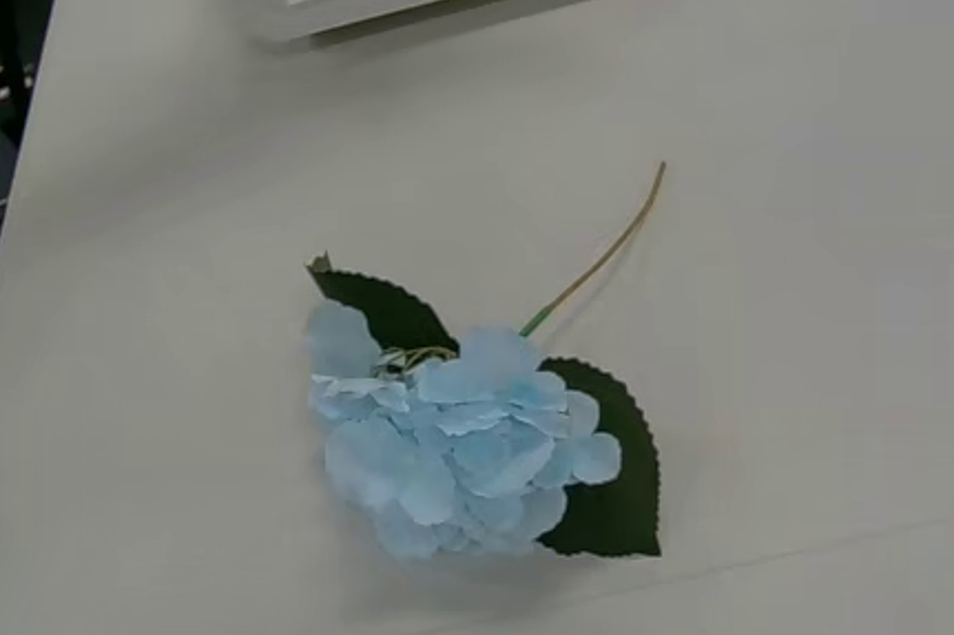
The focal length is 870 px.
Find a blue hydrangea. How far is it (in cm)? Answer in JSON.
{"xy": [481, 448], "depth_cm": 36.9}
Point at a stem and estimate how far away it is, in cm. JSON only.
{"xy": [662, 169], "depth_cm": 53.9}
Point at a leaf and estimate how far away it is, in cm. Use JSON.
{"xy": [629, 512], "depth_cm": 40.0}
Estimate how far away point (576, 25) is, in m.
0.632
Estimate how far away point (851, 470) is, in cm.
41.3
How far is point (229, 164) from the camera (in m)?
0.612
